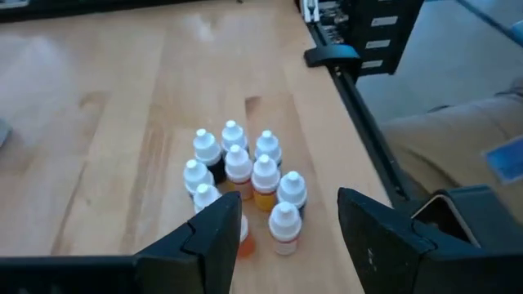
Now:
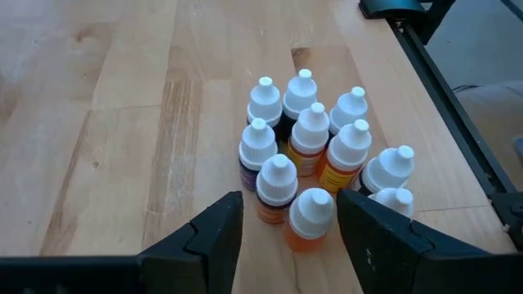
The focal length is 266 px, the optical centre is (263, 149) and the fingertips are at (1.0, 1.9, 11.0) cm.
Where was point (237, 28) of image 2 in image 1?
[203, 85]
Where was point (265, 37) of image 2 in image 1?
[223, 90]
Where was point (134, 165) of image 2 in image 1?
[116, 200]
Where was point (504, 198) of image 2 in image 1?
[406, 205]
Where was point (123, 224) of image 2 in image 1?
[106, 246]
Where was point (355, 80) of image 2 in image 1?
[294, 120]
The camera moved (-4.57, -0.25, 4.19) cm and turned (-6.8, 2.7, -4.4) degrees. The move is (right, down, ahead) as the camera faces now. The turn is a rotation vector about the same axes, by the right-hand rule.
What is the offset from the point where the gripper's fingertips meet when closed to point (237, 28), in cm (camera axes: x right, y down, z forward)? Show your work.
Match in image 1: (203, 85)
Lens distortion: small
With the camera's turn undone = (203, 85) rotated by (6.8, -2.7, 4.4) degrees = (194, 44)
Disparity in x = 194 - 237 = -43 px
Pixels from centre = 194 - 263 = -69 px
Depth = (focal length × move right - pixels from centre × move ahead) / disparity = (266 × (-4.57) - (-69) × 4.19) / (-43) = (-1215.62 - (-289.11)) / (-43) = -926.51 / (-43) = 21.5 cm
Right of the camera = (x - centre x) × depth / focal length = (237 - 263) × 21.5 / 266 = -2.1 cm
Down from the camera = (y - centre y) × depth / focal length = (28 - 149) × 21.5 / 266 = -9.8 cm
Offset = (right, down, depth) - fingertips = (-2.1, -9.8, 21.5) - (1.0, 1.9, 11.0) = (-3.1, -11.7, 10.5) cm
If I closed now, would that point be between the fingertips? no
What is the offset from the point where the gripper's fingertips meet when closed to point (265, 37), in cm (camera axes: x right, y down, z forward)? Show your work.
Match in image 1: (223, 90)
Lens distortion: small
With the camera's turn undone = (223, 90) rotated by (6.8, -2.7, 4.4) degrees = (215, 52)
Disparity in x = 215 - 265 = -50 px
Pixels from centre = 215 - 263 = -48 px
Depth = (focal length × move right - pixels from centre × move ahead) / disparity = (266 × (-4.57) - (-48) × 4.19) / (-50) = (-1215.62 - (-201.12)) / (-50) = -1014.5 / (-50) = 20.3 cm
Right of the camera = (x - centre x) × depth / focal length = (265 - 263) × 20.3 / 266 = 0.2 cm
Down from the camera = (y - centre y) × depth / focal length = (37 - 149) × 20.3 / 266 = -8.5 cm
Offset = (right, down, depth) - fingertips = (0.2, -8.5, 20.3) - (1.0, 1.9, 11.0) = (-0.8, -10.4, 9.3) cm
If I closed now, would that point be between the fingertips? no
